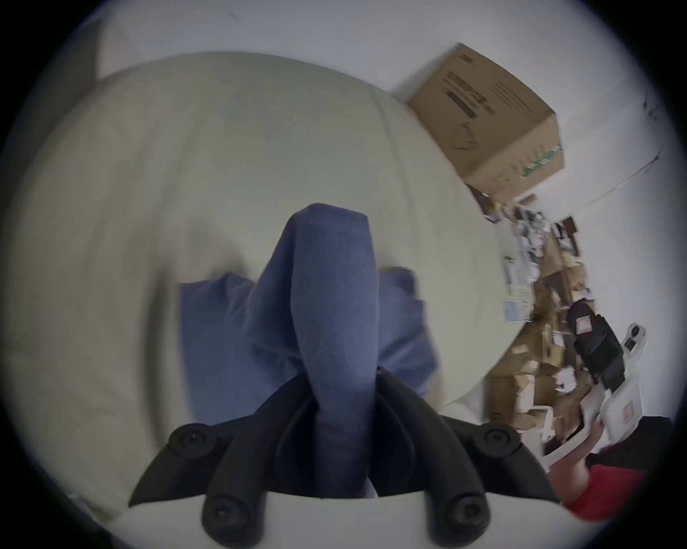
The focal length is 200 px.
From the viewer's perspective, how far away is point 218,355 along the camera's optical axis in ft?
0.486

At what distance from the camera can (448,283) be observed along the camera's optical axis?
356 mm

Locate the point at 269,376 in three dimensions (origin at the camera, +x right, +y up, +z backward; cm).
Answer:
(-6.4, -8.7, -15.4)

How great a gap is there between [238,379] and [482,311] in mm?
488

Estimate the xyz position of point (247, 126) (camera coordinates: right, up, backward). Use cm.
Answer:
(-16.1, 25.0, -25.5)

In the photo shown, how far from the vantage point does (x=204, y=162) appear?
0.203 meters

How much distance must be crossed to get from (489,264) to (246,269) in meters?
0.627

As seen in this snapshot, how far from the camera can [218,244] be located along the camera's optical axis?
0.186 m

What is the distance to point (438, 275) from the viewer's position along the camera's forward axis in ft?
1.133

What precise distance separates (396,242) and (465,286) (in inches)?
8.19

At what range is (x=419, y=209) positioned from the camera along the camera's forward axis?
0.385 metres

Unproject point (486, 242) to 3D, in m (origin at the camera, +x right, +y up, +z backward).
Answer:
(0.468, 0.110, -0.558)

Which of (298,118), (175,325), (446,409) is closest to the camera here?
(175,325)

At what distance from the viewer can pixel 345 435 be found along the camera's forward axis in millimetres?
67

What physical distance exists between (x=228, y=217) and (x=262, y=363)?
0.520 feet

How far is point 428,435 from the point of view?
4.7 cm

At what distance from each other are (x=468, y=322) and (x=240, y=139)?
529mm

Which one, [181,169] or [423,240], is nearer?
[181,169]

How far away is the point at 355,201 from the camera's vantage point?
302mm

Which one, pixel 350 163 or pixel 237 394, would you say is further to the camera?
pixel 350 163

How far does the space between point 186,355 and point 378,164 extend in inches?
17.20

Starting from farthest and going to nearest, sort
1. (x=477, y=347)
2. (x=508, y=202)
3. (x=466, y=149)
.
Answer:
(x=508, y=202) → (x=466, y=149) → (x=477, y=347)

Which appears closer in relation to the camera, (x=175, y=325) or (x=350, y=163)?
(x=175, y=325)
